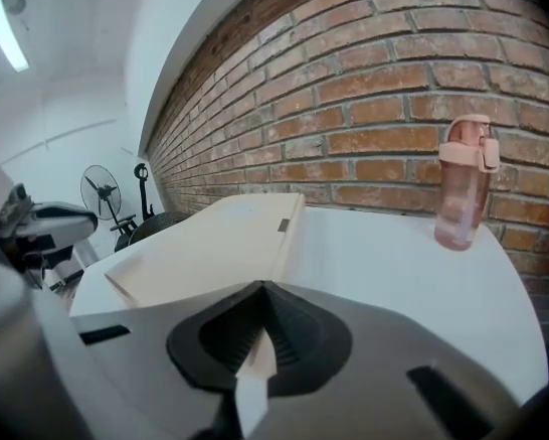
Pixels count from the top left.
How far is the spot at pixel column 301, row 131 from me, looking through this camera? I need it in cm.
=> 33.9 centimeters
which is deeper the spot at pixel column 276, row 71 or the spot at pixel column 134, row 210
=> the spot at pixel column 134, row 210
How far is it from the spot at pixel column 239, row 80 over to the spot at pixel column 196, row 133? I need it in cm.
=> 39.9 centimeters
what is distance of the spot at pixel column 196, row 133 to the camera
I need it in cm.
=> 63.7 centimeters
How far from the camera would you say the spot at pixel column 340, row 123 is? I need it in cm.
=> 27.7 centimeters
How much is the distance from the spot at pixel column 301, row 131 to the spot at pixel column 340, row 123? I need it in cm.
=> 10.0 centimeters
Distance of the spot at pixel column 239, row 80 from the lens? I need it in cm.
=> 36.2 centimeters
How far away does the spot at pixel column 276, row 171 sit from the point where this was shot? I need it in cm.
=> 44.4 centimeters
